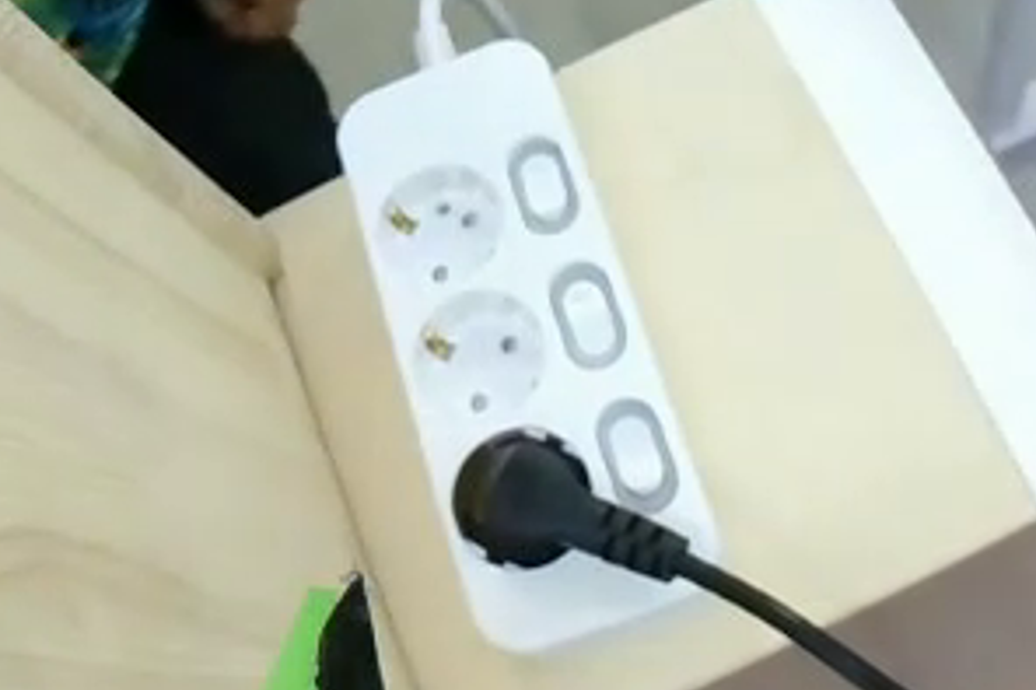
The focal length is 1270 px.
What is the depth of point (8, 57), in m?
0.255
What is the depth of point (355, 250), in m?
0.405
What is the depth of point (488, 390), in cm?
36.3
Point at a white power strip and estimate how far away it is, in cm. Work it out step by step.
Pixel: (512, 313)
Endpoints: (406, 387), (634, 306)
Span in the image = √((634 − 406)² + (387 − 306)²) = 242 px
Real span ≈ 7.1 cm
Distance from the camera = focal length × real span / span in the image = 1270 × 7.1 / 242 = 37.3 cm
